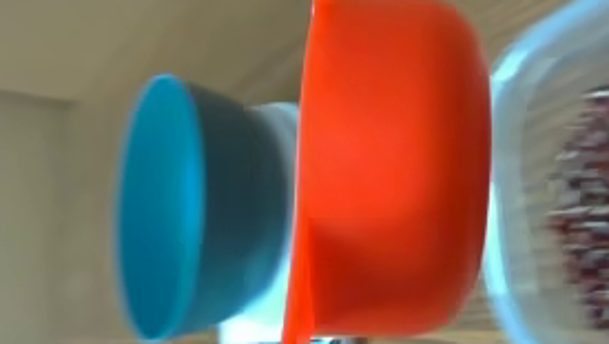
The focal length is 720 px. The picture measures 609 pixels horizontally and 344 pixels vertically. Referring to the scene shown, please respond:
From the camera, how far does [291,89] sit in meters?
0.527

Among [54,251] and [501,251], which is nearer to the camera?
[501,251]

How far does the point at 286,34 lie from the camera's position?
0.542 metres

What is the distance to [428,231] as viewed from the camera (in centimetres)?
9.1

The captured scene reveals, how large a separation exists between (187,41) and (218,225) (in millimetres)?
391

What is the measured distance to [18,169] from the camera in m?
1.161

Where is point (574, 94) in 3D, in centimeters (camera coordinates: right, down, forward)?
(9.2, -2.7, 24.4)

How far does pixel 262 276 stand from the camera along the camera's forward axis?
42.8 centimetres

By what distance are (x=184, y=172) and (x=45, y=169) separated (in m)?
0.734

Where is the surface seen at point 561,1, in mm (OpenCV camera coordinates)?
(114, -76, 315)

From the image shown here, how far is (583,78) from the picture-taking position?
238 millimetres

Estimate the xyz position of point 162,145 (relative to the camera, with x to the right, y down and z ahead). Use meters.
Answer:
(-0.102, -0.019, 0.520)

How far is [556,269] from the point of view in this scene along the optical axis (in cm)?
24.0

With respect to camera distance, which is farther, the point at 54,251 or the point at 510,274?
the point at 54,251

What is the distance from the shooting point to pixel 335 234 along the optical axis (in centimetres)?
9.0

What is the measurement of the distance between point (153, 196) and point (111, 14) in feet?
1.347

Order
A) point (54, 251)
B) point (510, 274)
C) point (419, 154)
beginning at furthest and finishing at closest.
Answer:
point (54, 251)
point (510, 274)
point (419, 154)

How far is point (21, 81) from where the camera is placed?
1090 mm

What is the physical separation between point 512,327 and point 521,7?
170mm

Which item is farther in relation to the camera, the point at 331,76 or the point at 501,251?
the point at 501,251

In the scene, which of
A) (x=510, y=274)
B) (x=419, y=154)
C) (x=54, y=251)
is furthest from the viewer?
(x=54, y=251)

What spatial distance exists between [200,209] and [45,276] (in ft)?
2.856

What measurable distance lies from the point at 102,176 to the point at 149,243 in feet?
1.600
